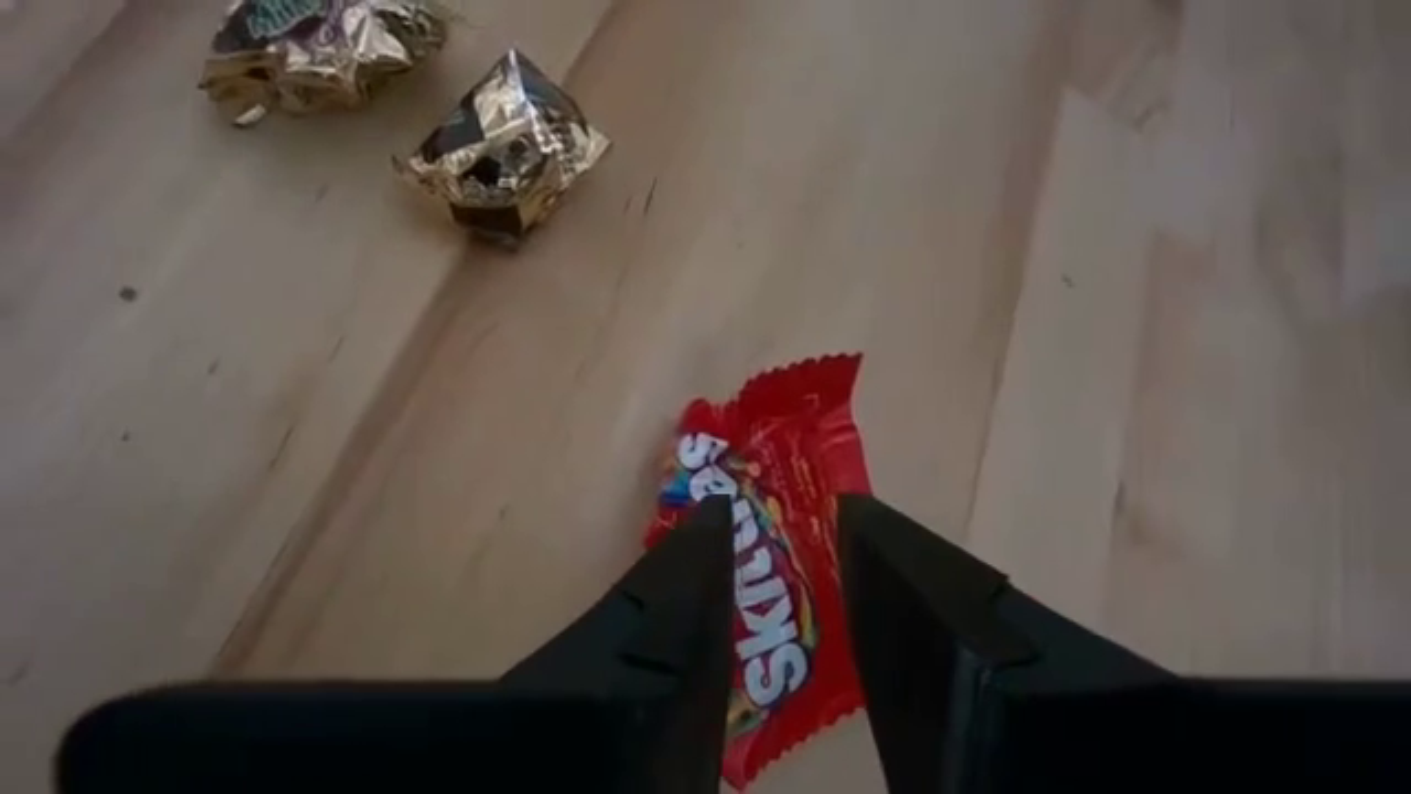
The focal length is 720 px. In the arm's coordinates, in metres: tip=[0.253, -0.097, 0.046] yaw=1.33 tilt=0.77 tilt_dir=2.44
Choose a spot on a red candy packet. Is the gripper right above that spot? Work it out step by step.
Red candy packet: pixel (759, 607)
Where the gripper would land: (667, 559)
Offset right in the image: about 0.012 m
Offset up in the image: about -0.010 m
Image right, in the arm's axes = (cos(yaw), sin(yaw)) = (cos(1.33), sin(1.33)) = (0.238, 0.971)
Image up, in the arm's axes = (-sin(yaw), cos(yaw)) = (-0.971, 0.238)
Move = offset right * image right + offset up * image up = 0.012 * (0.238, 0.971) + (-0.010) * (-0.971, 0.238) = (0.013, 0.009) m
New position = tip + move = (0.253, -0.097) + (0.013, 0.009) = (0.266, -0.088) m
Distance to move = sqrt(0.013^2 + 0.009^2) = 0.016 m
Lined up (within 0.02 m)? 0.016 < 0.02, so yes
